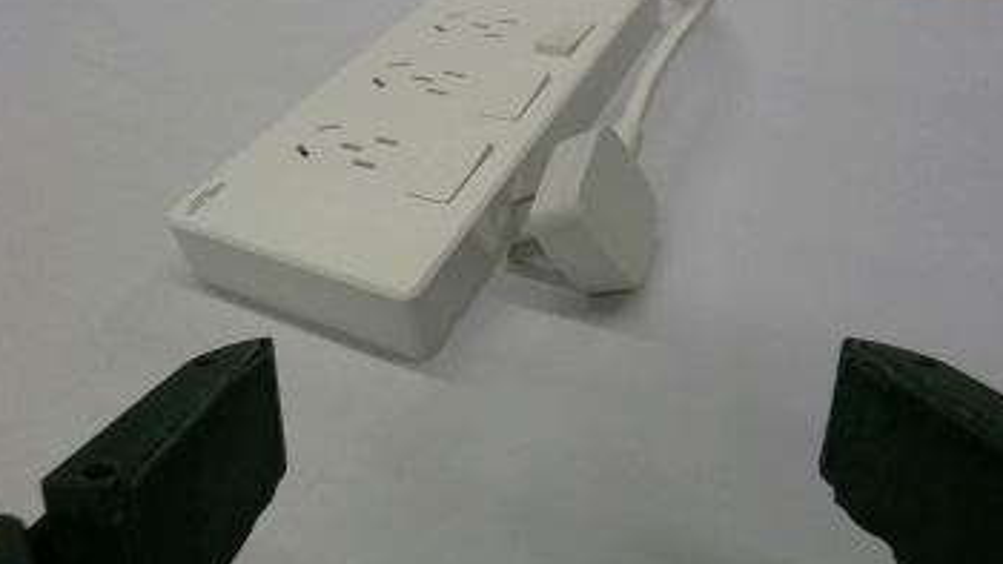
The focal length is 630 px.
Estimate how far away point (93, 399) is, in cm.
16.5
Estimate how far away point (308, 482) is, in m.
0.145
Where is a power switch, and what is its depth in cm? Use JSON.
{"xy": [560, 41], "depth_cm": 22.4}
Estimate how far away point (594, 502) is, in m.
0.137
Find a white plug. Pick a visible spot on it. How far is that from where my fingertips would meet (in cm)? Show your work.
Where the fingertips would meet: pixel (543, 359), depth ≈ 11.2 cm
White plug: pixel (591, 227), depth ≈ 15.5 cm
Ahead = object depth − fingertip depth = 15.5 − 11.2 = 4.3 cm
Right of the fingertips ≈ 1.5 cm
Down from the fingertips ≈ -3.0 cm
Distance = √(ahead² + right² + down²) = √(4.3² + 1.5² + (-3.0)²) = 5.5 cm
